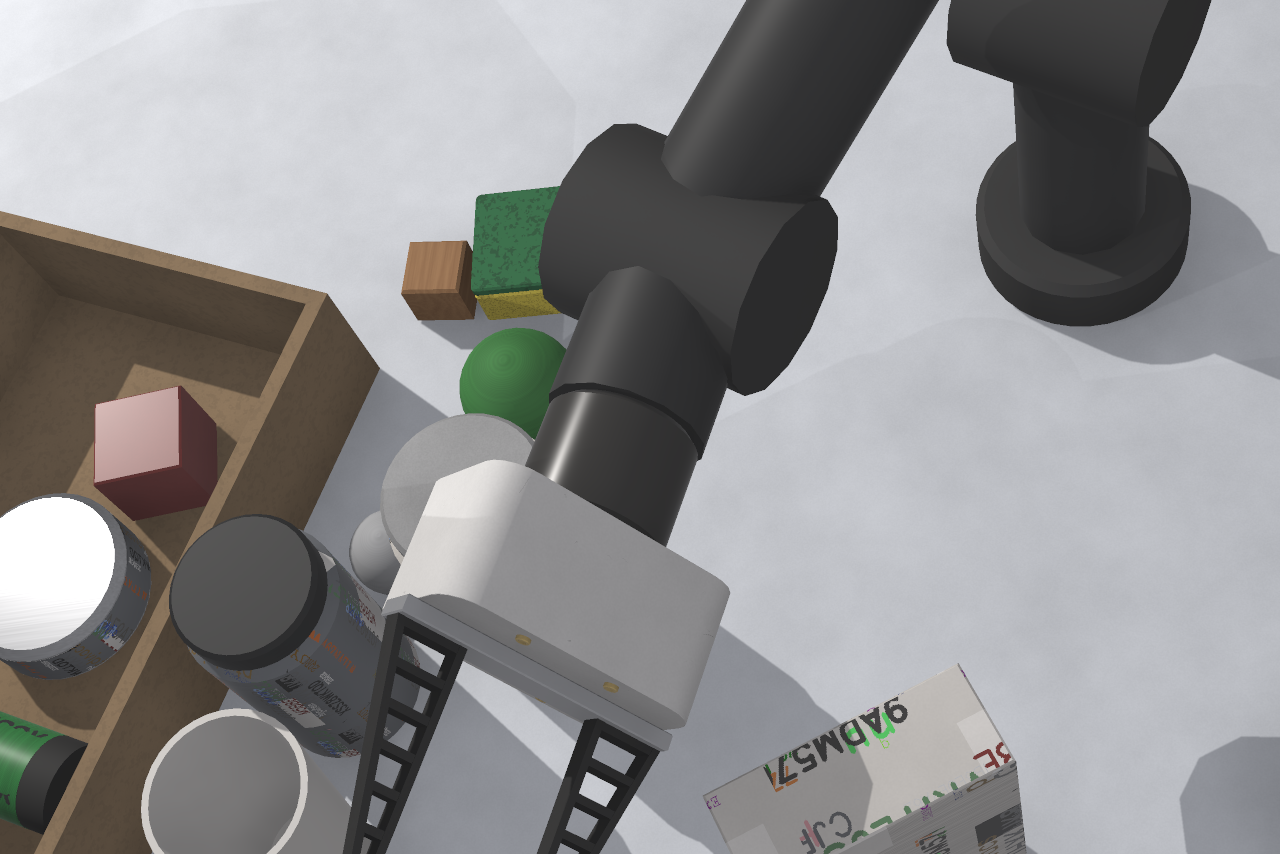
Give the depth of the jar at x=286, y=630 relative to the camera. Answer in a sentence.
The jar at x=286, y=630 lies at roughly 738 mm from the camera.
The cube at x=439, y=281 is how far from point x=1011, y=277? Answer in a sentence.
Measured in 3D, the distance from point x=1011, y=277 to the cube at x=439, y=281 is 274 mm.
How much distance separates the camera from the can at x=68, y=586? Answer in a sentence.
From the viewpoint of this photo, the can at x=68, y=586 is 878 mm away.
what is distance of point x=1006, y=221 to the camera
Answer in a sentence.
Relative to the camera, point x=1006, y=221 sits at a depth of 863 mm.
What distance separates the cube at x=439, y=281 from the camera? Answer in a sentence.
From where the picture was taken, the cube at x=439, y=281 is about 920 mm away.
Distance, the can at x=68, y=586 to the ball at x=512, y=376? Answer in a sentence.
The straight-line distance between the can at x=68, y=586 and the ball at x=512, y=376 is 231 mm.
